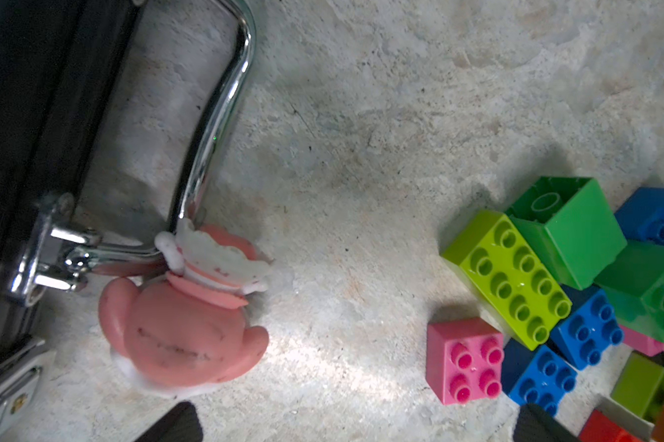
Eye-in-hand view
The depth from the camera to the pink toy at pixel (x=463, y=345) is 0.158 m.
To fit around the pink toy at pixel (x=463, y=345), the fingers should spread 0.036 m.
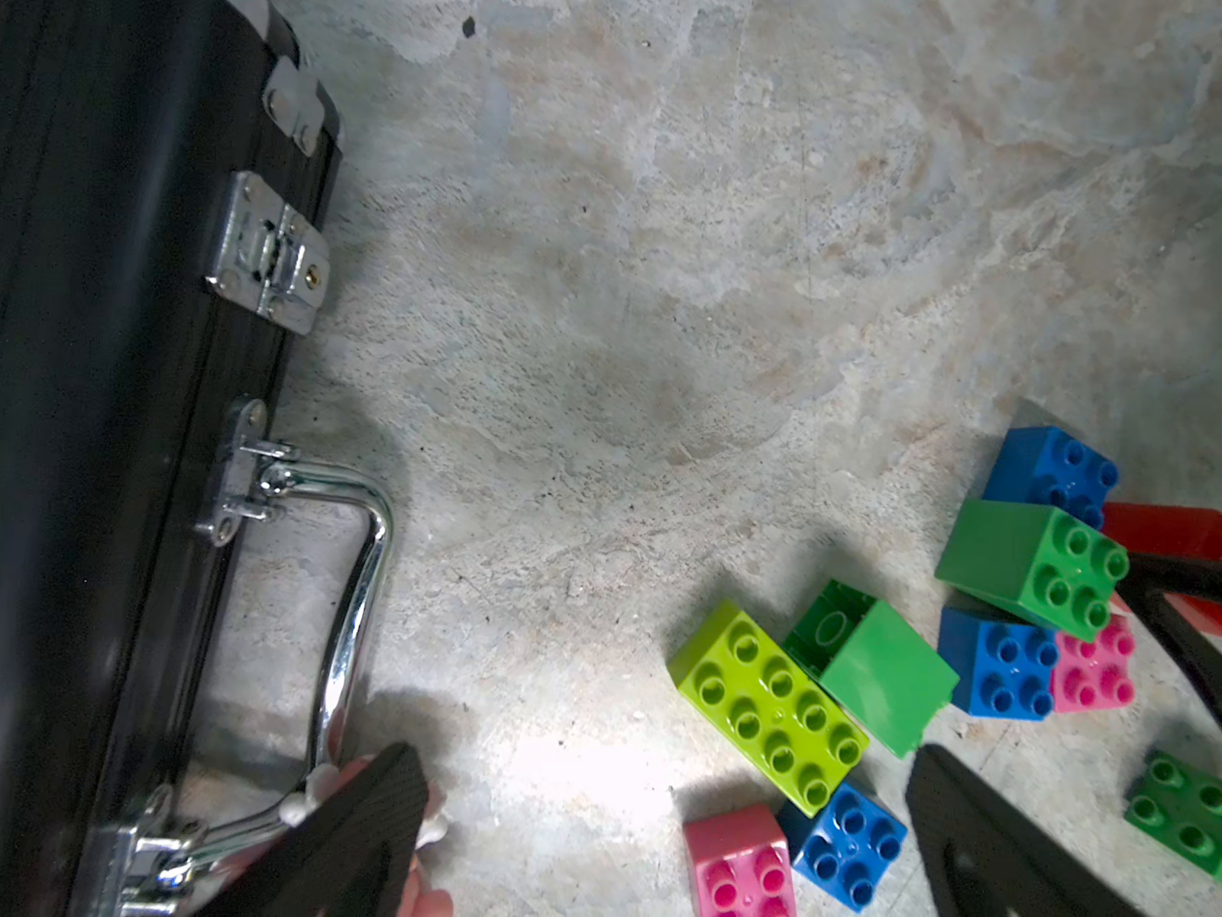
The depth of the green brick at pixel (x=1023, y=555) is 0.166 m.
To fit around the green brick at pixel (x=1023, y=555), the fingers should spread 0.034 m.
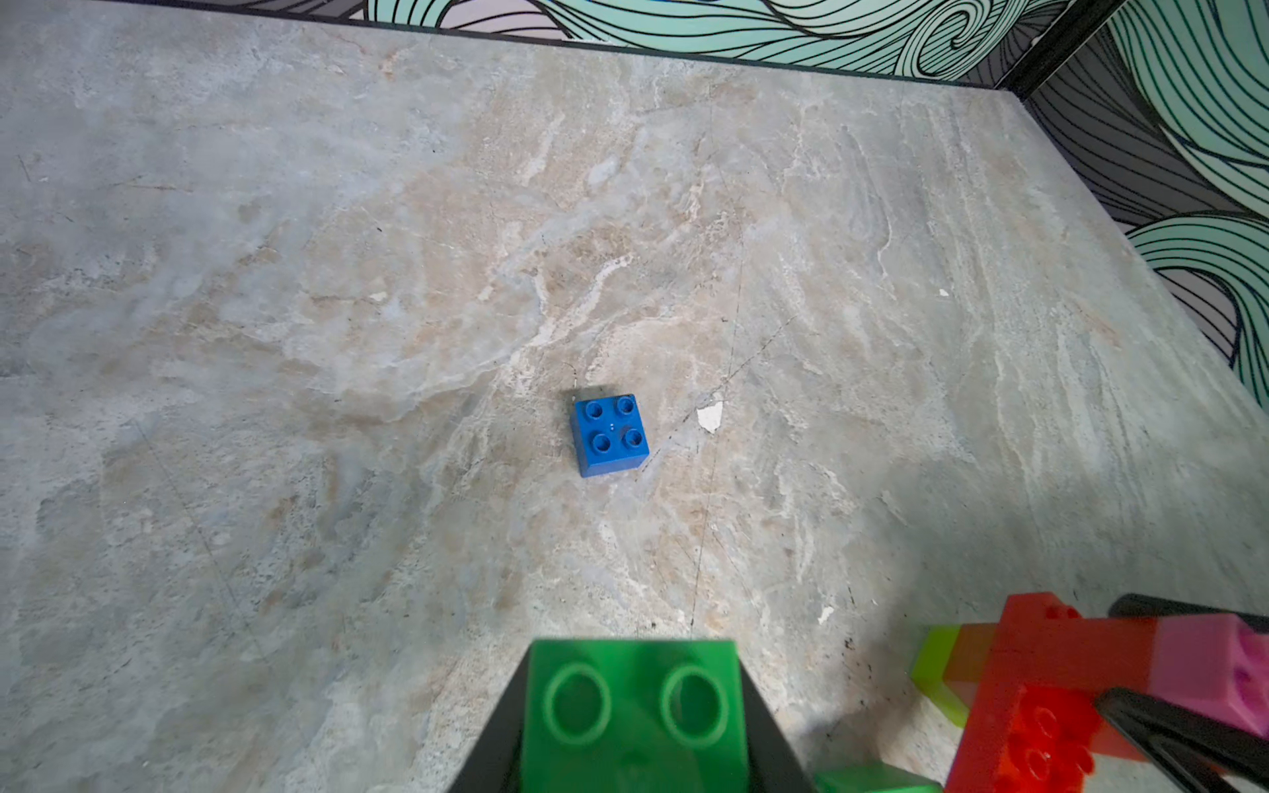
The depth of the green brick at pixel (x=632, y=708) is 0.063 m.
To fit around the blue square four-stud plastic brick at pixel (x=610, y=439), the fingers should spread 0.034 m.
